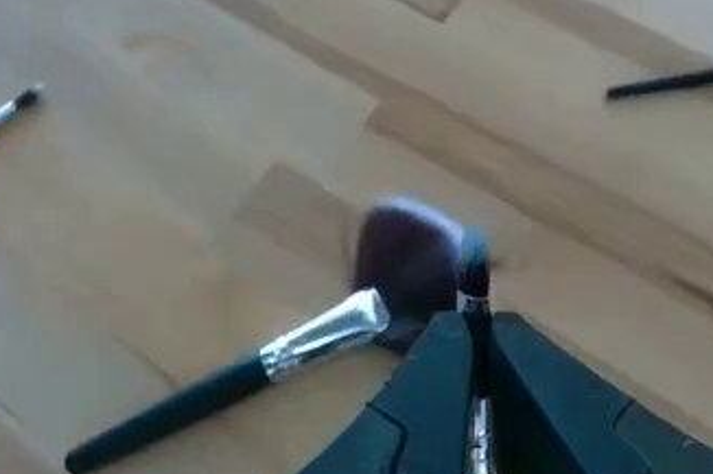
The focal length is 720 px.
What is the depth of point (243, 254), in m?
0.27
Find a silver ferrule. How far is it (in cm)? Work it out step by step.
Location: (346, 328)
Edges: (268, 372), (385, 304)
Apparent size = √((385 - 268)² + (372 - 304)²) = 135 px
Real size ≈ 4.6 cm
Distance from the camera = focal length × real size / apparent size = 720 × 4.6 / 135 = 24.5 cm
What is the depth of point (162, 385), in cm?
24.9
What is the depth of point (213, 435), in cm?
24.2
